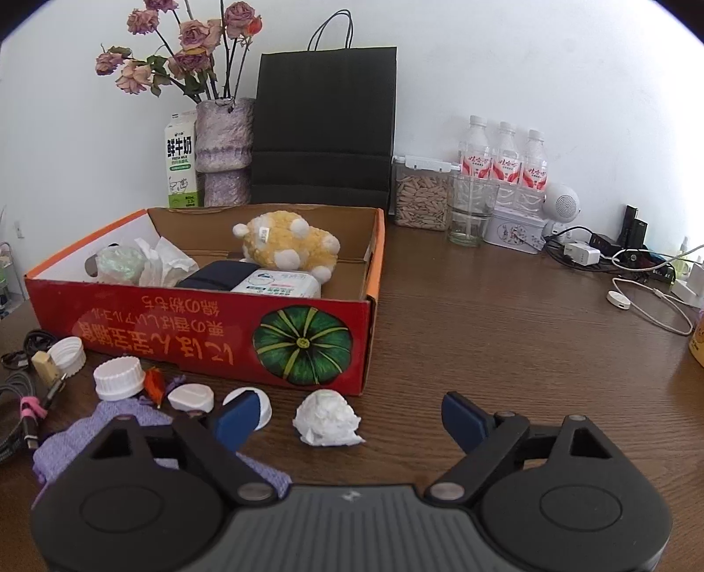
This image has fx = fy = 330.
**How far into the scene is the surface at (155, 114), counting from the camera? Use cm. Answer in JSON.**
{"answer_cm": 59.7}

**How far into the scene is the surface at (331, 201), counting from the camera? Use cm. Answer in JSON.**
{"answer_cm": 55.4}

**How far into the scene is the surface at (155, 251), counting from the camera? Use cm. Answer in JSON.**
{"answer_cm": 26.5}

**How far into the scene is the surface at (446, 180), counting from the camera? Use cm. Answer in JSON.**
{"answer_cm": 50.7}

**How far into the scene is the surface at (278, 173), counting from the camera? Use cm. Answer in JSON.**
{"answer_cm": 54.1}

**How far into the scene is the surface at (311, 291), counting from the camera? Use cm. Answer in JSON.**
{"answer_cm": 24.8}

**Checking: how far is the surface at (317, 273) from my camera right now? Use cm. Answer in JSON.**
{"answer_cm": 30.5}

